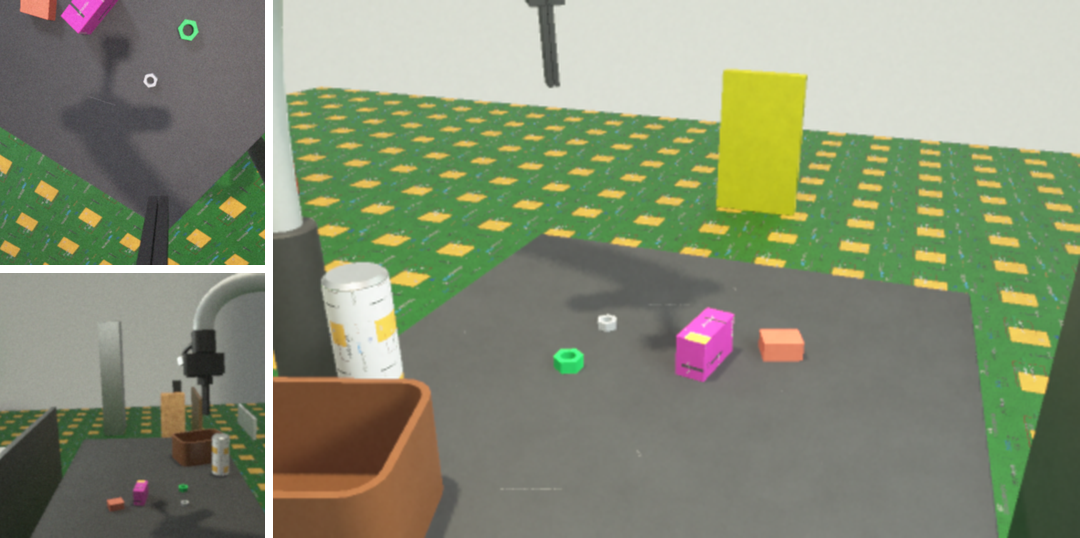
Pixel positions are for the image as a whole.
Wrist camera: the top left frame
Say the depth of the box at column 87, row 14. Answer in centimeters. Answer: 32.5
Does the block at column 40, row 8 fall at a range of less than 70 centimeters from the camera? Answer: Yes
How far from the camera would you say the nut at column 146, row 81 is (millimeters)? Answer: 375
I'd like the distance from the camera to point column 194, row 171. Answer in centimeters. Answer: 42.3
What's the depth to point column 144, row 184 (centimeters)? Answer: 45.7
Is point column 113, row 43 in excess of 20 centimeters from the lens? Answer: Yes
